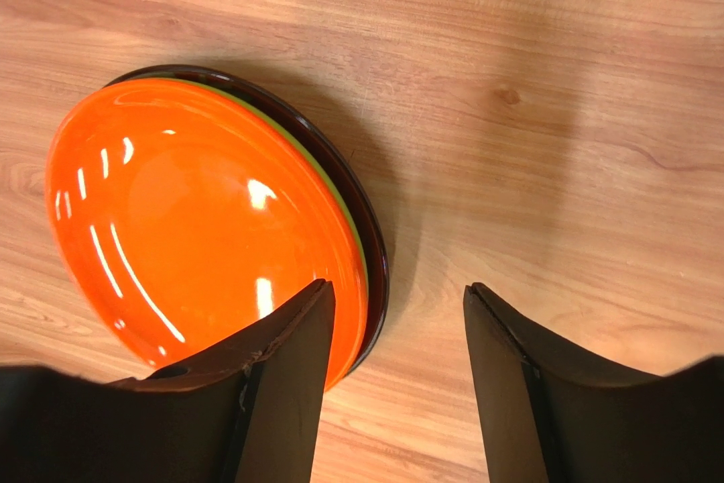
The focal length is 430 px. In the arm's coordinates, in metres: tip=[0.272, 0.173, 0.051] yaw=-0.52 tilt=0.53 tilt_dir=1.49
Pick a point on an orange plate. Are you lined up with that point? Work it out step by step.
Orange plate: at (196, 221)
Going straight down, the gripper lands at: (418, 245)
Offset right in the image: about -0.097 m
Offset up in the image: about 0.009 m
Image right, in the arm's axes = (cos(yaw), sin(yaw)) = (cos(-0.52), sin(-0.52)) = (0.868, -0.497)
Image up, in the arm's axes = (-sin(yaw), cos(yaw)) = (0.497, 0.868)
Move = offset right * image right + offset up * image up = -0.097 * (0.868, -0.497) + 0.009 * (0.497, 0.868) = (-0.080, 0.056) m
New position = tip + move = (0.272, 0.173) + (-0.080, 0.056) = (0.192, 0.229) m
Distance to move = sqrt((-0.080)^2 + 0.056^2) = 0.098 m
Lined up (within 0.02 m)? 0.098 >= 0.02, so no
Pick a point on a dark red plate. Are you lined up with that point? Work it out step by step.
Dark red plate: at (373, 247)
Going straight down, the gripper lands at: (418, 245)
Offset right in the image: about -0.013 m
Offset up in the image: about 0.007 m
Image right, in the arm's axes = (cos(yaw), sin(yaw)) = (cos(-0.52), sin(-0.52)) = (0.868, -0.497)
Image up, in the arm's axes = (-sin(yaw), cos(yaw)) = (0.497, 0.868)
Move = offset right * image right + offset up * image up = -0.013 * (0.868, -0.497) + 0.007 * (0.497, 0.868) = (-0.008, 0.013) m
New position = tip + move = (0.272, 0.173) + (-0.008, 0.013) = (0.264, 0.186) m
Distance to move = sqrt((-0.008)^2 + 0.013^2) = 0.015 m
Lined up (within 0.02 m)? 0.015 < 0.02, so yes
